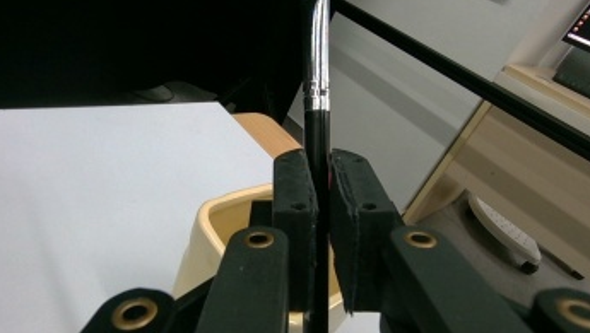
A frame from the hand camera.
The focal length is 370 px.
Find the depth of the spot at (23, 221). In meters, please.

Approx. 0.27 meters.

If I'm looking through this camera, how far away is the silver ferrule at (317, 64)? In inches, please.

Approx. 4 inches.

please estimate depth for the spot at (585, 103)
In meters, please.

Approx. 1.11 meters.

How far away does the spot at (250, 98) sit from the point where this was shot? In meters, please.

Approx. 1.52 meters.

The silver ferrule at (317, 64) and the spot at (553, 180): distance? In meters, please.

Approx. 1.34 meters.

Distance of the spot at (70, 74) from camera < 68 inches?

Yes.

